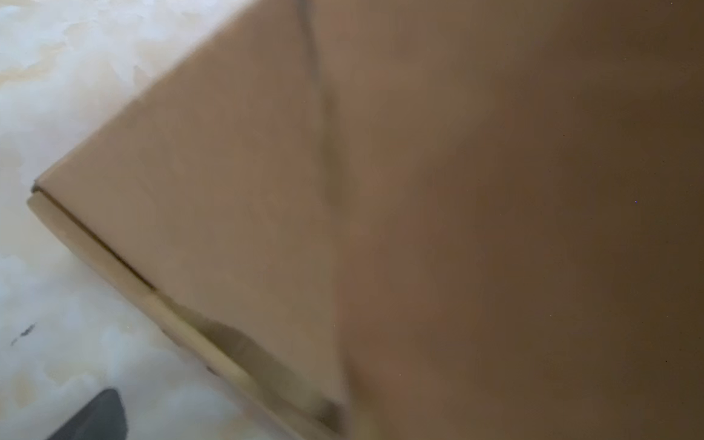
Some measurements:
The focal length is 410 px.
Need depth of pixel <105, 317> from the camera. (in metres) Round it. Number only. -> 0.17
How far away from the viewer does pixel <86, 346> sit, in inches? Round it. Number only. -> 6
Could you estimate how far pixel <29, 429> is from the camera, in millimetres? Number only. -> 148
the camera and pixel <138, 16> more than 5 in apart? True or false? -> True
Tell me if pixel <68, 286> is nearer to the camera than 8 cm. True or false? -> False
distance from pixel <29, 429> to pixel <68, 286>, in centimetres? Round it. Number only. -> 5
